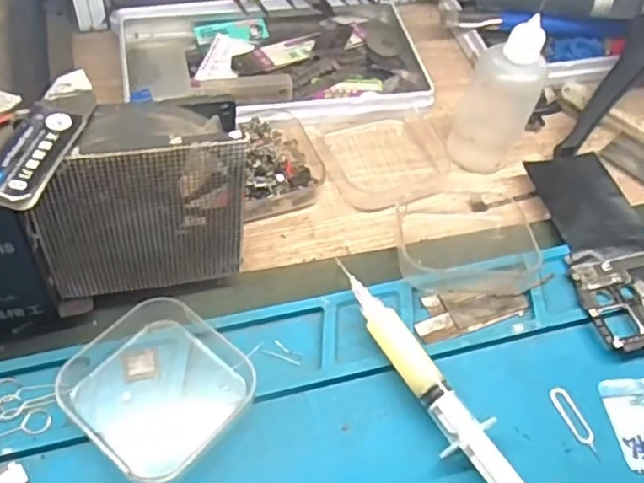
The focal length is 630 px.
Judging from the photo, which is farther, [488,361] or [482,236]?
[482,236]

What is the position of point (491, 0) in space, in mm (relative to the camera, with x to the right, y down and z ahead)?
(107, -153, 418)

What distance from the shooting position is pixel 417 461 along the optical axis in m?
0.246

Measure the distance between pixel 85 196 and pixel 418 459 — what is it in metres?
0.163

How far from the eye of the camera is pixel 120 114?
0.736ft

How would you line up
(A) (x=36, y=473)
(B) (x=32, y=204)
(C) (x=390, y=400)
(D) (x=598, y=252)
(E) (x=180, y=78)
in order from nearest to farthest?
(B) (x=32, y=204) → (A) (x=36, y=473) → (C) (x=390, y=400) → (D) (x=598, y=252) → (E) (x=180, y=78)

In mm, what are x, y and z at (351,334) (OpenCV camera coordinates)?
(12, 41, 275)

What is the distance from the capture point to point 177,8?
39.3cm

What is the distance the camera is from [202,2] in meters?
0.397

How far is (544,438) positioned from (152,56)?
0.300 m

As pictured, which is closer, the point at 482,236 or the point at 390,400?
the point at 390,400

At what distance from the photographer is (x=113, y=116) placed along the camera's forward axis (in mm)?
222

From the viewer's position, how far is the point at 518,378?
0.273 meters

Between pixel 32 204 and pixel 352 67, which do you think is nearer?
pixel 32 204

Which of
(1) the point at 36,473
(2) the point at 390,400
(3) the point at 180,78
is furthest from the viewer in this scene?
(3) the point at 180,78

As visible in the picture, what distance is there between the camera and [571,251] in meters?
0.316

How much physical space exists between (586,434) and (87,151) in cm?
22.5

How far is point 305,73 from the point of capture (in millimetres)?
383

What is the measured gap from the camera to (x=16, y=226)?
8.37 inches

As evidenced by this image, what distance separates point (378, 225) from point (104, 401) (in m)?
0.160

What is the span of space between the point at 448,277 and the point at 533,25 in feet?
0.415

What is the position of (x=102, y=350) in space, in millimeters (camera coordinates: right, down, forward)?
(-92, 46, 254)

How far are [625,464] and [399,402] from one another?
93mm
